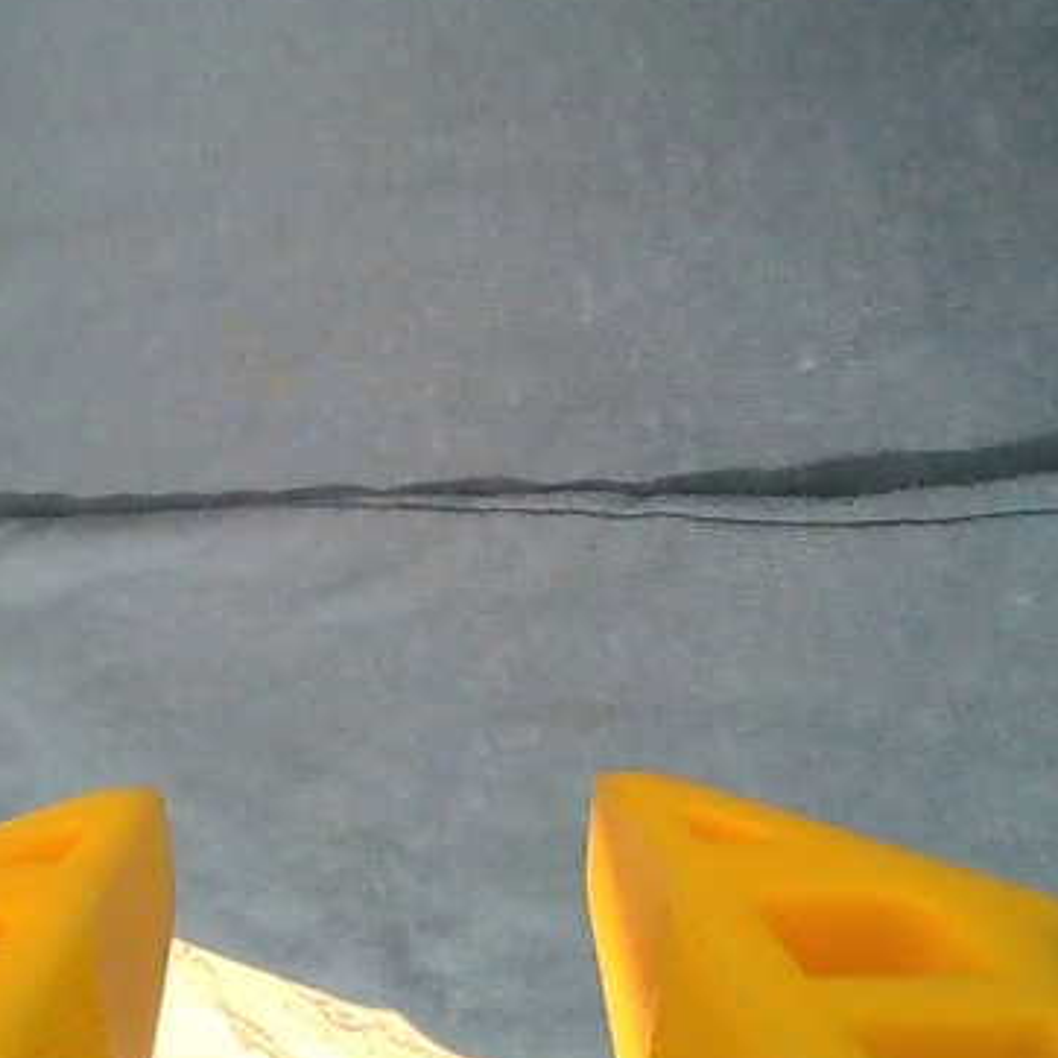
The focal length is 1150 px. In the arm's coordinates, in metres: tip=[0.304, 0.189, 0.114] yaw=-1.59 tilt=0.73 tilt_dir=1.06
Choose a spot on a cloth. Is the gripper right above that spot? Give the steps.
Cloth: pixel (474, 255)
Going straight down, the gripper lands at: (786, 564)
Offset right in the picture ≈ -0.053 m
Offset up in the picture ≈ 0.047 m
Picture right, in the arm's axes = (cos(yaw), sin(yaw)) = (cos(-1.59), sin(-1.59)) = (-0.019, -1.000)
Picture up, in the arm's axes = (-sin(yaw), cos(yaw)) = (1.000, -0.019)
Move = offset right · picture right + offset up · picture up = -0.053 · (-0.019, -1.000) + 0.047 · (1.000, -0.019) = (0.048, 0.052) m
Goal = tip + move = (0.304, 0.189) + (0.048, 0.052) = (0.352, 0.241) m
Length of the move = √(0.048² + 0.052²) = 0.071 m
Lined up (within 0.02 m)? 0.071 ≥ 0.02, so no
